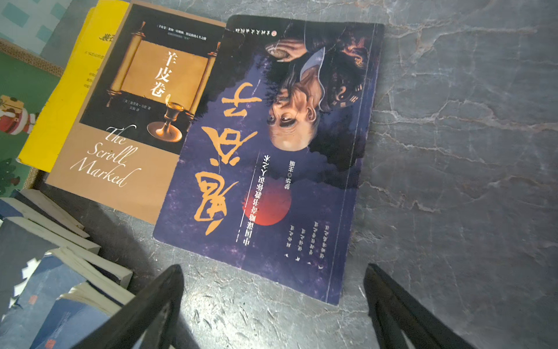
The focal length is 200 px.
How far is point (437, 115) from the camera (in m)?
0.148
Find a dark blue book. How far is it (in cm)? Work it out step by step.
Pixel: (272, 169)
Opposite edges: (245, 270), (288, 19)
Size in the image = sqrt((288 - 245)^2 + (270 - 19)^2) = 255 px
Real size: about 21.2 cm
Distance = focal length * real size / size in the image = 200 * 21.2 / 255 = 16.6 cm
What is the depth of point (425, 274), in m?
0.128
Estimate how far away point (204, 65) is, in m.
0.203
